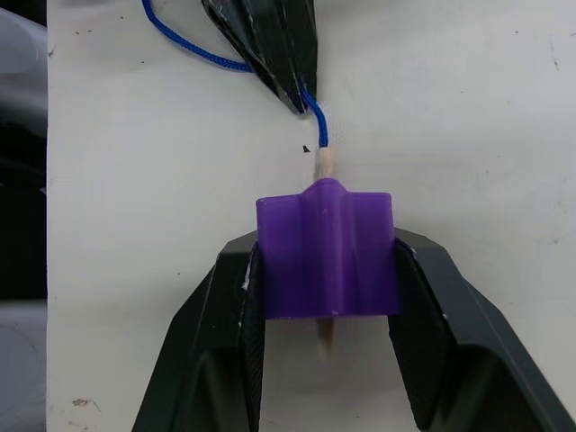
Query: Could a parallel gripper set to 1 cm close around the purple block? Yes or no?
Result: no
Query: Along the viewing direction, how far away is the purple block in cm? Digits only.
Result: 7.6
